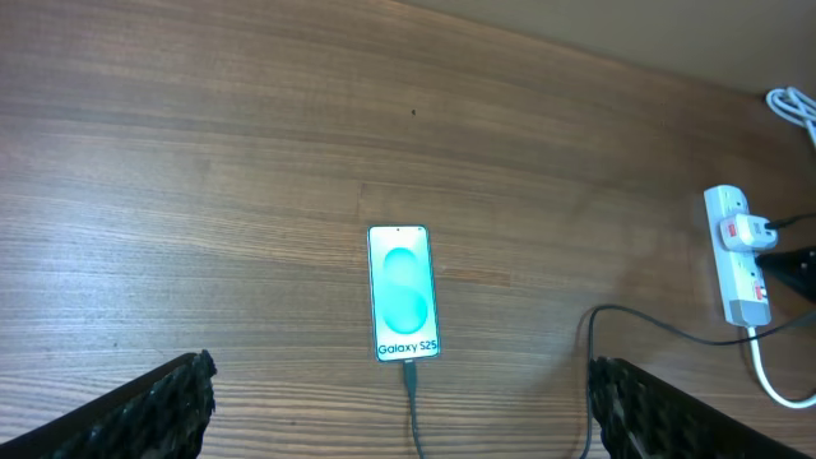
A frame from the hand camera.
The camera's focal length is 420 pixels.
depth of the phone at (400, 268): 45.8 cm.
L/R offset to the phone at (400, 268): Left: 0.9 cm.
